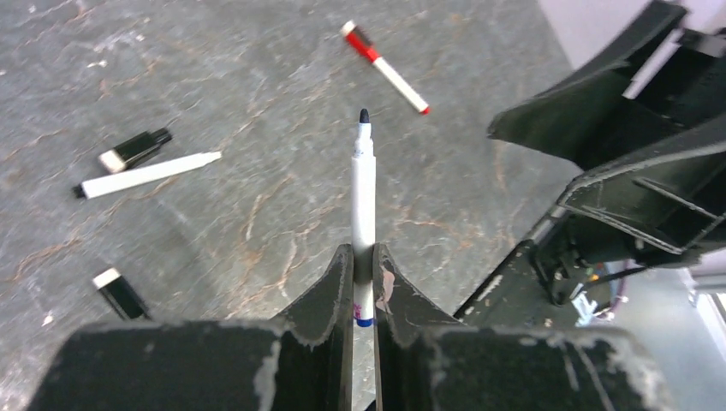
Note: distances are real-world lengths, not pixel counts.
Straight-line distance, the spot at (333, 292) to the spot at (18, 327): 0.183 m.
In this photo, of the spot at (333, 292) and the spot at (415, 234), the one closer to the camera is the spot at (333, 292).
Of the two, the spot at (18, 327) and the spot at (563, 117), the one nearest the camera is the spot at (18, 327).
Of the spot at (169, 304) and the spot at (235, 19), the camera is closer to the spot at (169, 304).
